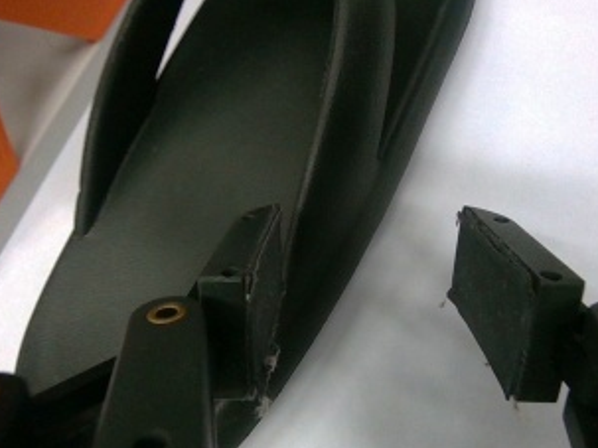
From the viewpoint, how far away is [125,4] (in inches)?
8.63

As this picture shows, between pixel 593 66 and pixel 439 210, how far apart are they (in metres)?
0.089

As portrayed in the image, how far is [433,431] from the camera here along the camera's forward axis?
130 millimetres

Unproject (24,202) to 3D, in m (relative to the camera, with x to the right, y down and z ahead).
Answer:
(-0.120, -0.010, 0.195)

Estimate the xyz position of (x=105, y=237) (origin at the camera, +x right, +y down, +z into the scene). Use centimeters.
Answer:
(-6.4, 0.5, 14.7)

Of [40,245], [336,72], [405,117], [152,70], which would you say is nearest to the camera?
[336,72]

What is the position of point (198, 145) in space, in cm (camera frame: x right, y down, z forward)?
(-3.7, -3.0, 16.3)

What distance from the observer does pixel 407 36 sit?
0.157 meters

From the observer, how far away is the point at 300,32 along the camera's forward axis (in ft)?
0.574

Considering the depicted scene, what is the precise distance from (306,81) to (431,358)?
110 millimetres

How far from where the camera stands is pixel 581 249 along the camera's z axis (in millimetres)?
140

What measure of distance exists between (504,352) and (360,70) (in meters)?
0.075

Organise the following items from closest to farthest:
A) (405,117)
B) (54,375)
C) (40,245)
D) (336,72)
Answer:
(336,72)
(54,375)
(405,117)
(40,245)

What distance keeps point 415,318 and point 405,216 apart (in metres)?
0.038

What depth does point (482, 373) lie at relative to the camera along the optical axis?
133 mm

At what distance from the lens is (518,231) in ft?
0.283

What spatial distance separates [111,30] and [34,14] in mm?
39

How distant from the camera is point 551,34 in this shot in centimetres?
17.3

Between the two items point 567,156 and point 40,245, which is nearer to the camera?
point 567,156

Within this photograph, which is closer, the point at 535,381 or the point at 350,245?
the point at 535,381

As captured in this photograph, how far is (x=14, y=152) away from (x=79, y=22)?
6.6 cm

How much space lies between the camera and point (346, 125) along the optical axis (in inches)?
4.56

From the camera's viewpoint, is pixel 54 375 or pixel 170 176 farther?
pixel 170 176
